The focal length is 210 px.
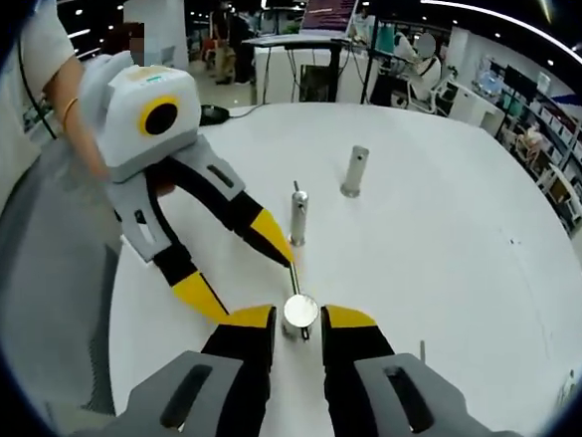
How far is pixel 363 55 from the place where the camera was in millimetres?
1463

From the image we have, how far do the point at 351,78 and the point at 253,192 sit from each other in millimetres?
1933

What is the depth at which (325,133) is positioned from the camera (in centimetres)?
36.5

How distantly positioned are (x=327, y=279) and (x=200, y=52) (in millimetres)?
5345

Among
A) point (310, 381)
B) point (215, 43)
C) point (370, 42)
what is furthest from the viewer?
point (215, 43)

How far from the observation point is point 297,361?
0.141m

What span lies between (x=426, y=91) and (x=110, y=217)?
244.9 centimetres

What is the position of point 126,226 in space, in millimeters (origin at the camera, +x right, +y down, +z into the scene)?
(-103, 6, 103)

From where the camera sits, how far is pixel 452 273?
18.8cm

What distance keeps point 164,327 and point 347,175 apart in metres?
0.257

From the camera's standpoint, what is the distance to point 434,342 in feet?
0.461

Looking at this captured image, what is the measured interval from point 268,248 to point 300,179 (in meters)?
0.148

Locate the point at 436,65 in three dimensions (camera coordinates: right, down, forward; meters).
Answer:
(1.432, -1.498, 1.271)

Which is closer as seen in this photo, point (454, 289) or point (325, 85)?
point (454, 289)

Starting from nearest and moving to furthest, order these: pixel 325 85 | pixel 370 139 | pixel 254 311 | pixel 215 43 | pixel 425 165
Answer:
pixel 254 311
pixel 425 165
pixel 370 139
pixel 325 85
pixel 215 43

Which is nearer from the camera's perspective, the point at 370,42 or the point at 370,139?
the point at 370,139

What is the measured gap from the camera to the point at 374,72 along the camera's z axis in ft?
5.029

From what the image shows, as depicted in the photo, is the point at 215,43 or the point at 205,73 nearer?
the point at 215,43

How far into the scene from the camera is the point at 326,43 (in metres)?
0.406

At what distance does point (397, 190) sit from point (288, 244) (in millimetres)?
200

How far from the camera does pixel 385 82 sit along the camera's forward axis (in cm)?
169.4

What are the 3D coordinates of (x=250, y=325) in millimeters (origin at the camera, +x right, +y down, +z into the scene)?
(-19, 49, 87)

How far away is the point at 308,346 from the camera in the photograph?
14.9 centimetres
